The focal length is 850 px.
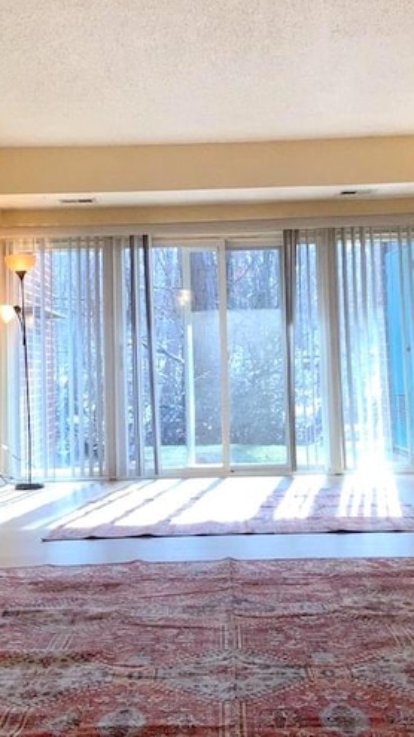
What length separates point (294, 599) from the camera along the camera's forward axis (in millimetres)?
3037

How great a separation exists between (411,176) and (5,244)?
10.8ft

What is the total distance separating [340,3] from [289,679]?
3.07 metres

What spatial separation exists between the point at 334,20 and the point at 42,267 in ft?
11.9

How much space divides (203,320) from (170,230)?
31.6 inches

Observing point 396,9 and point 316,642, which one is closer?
point 316,642

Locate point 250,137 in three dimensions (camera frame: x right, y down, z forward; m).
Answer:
(0.33, -1.73, 6.30)

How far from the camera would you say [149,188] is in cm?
641

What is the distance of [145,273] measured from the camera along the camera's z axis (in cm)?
700

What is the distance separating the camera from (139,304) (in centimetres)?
700

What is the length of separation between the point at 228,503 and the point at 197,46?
2.79 metres

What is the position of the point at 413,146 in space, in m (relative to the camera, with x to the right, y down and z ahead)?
(1.57, -1.69, 6.42)

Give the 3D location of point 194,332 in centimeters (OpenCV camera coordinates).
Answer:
(-11, -31, 712)

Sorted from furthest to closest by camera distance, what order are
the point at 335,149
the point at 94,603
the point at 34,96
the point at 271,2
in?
the point at 335,149 → the point at 34,96 → the point at 271,2 → the point at 94,603

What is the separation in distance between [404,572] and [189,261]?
420 centimetres

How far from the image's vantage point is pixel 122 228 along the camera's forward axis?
701 cm

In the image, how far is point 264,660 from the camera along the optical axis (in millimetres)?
2400

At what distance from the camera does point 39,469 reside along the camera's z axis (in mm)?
7052

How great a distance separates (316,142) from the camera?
6423 millimetres

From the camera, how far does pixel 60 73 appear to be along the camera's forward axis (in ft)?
15.7

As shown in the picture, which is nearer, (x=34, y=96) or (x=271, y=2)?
(x=271, y=2)

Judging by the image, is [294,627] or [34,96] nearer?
[294,627]

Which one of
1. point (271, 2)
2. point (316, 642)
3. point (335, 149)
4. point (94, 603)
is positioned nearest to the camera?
point (316, 642)
